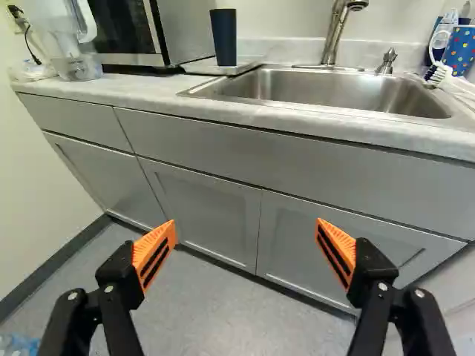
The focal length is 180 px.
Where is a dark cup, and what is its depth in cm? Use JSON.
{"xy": [223, 18], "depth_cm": 51.0}
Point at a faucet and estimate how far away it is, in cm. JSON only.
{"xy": [334, 30], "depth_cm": 54.5}
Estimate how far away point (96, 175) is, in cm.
74.2
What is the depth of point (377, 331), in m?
0.083
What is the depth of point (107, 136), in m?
0.573
